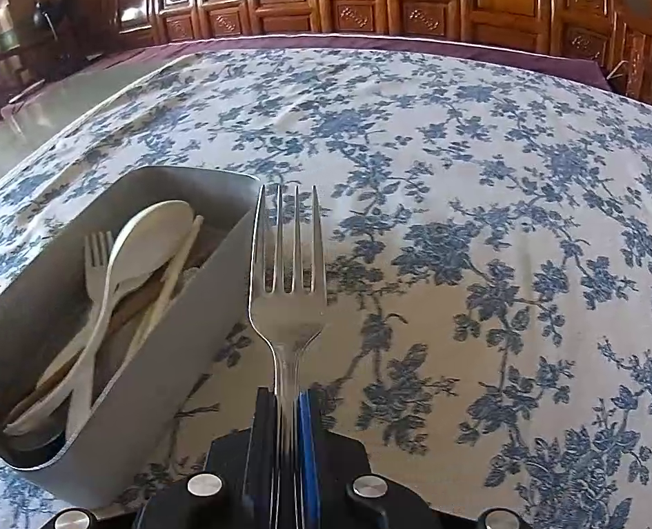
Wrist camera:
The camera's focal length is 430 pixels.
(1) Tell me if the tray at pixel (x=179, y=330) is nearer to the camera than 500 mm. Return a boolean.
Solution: True
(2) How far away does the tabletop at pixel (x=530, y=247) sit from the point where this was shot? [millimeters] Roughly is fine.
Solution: 269 mm.
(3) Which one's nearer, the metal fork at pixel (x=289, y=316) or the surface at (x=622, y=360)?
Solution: The metal fork at pixel (x=289, y=316).
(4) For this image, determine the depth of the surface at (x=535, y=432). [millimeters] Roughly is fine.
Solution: 177 mm.
